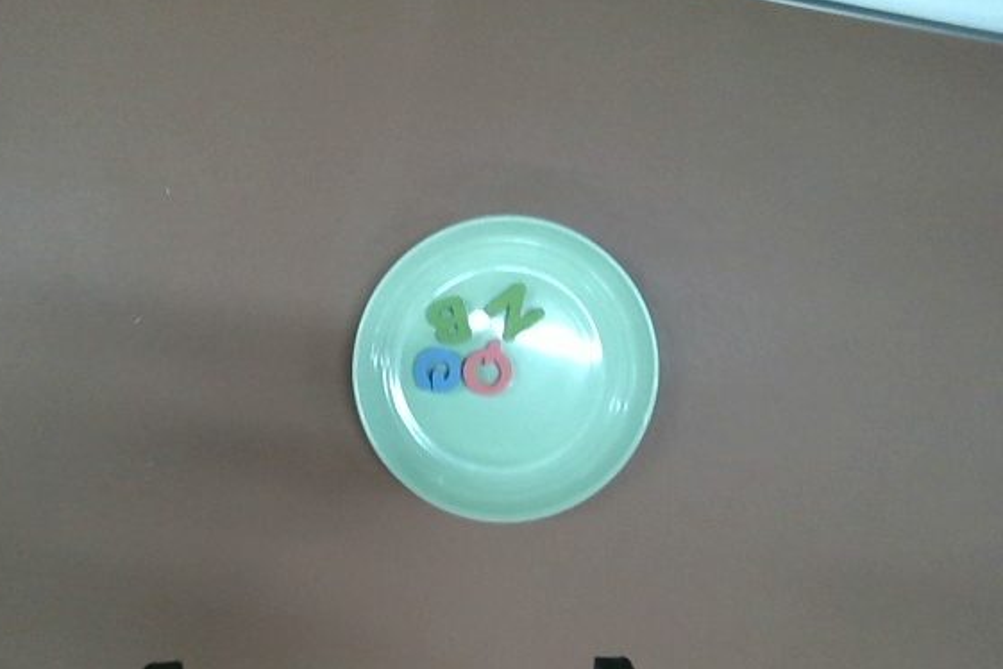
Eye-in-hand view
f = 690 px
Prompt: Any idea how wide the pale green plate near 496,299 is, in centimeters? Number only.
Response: 19.7

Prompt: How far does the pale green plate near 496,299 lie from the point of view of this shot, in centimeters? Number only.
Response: 46.0

